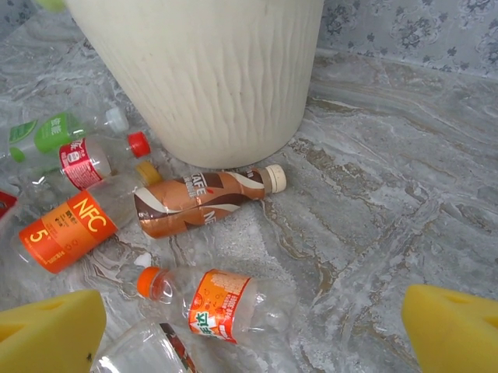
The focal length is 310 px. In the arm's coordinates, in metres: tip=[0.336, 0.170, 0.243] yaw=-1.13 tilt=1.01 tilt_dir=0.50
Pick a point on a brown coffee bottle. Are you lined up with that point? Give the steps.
Brown coffee bottle: pixel (206, 200)
Spot straight below the gripper: (276, 352)
Offset right in the picture ≈ -0.061 m
Offset up in the picture ≈ 0.135 m
Picture right, in the arm's axes = (cos(yaw), sin(yaw)) = (cos(-1.13), sin(-1.13)) = (0.427, -0.904)
Picture up, in the arm's axes = (-sin(yaw), cos(yaw)) = (0.904, 0.427)
Move = offset right * picture right + offset up * picture up = -0.061 * (0.427, -0.904) + 0.135 * (0.904, 0.427) = (0.096, 0.113) m
New position = tip + move = (0.336, 0.170) + (0.096, 0.113) = (0.432, 0.283) m
Length of the move = sqrt(0.096^2 + 0.113^2) = 0.148 m
Lined up (within 0.02 m)? 0.148 >= 0.02, so no
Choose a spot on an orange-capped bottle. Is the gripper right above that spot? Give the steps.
Orange-capped bottle: pixel (222, 303)
Spot straight below the gripper: (276, 352)
Offset right in the picture ≈ -0.041 m
Offset up in the picture ≈ 0.034 m
Picture right, in the arm's axes = (cos(yaw), sin(yaw)) = (cos(-1.13), sin(-1.13)) = (0.427, -0.904)
Picture up, in the arm's axes = (-sin(yaw), cos(yaw)) = (0.904, 0.427)
Move = offset right * picture right + offset up * picture up = -0.041 * (0.427, -0.904) + 0.034 * (0.904, 0.427) = (0.013, 0.052) m
New position = tip + move = (0.336, 0.170) + (0.013, 0.052) = (0.349, 0.222) m
Length of the move = sqrt(0.013^2 + 0.052^2) = 0.054 m
Lined up (within 0.02 m)? 0.054 >= 0.02, so no
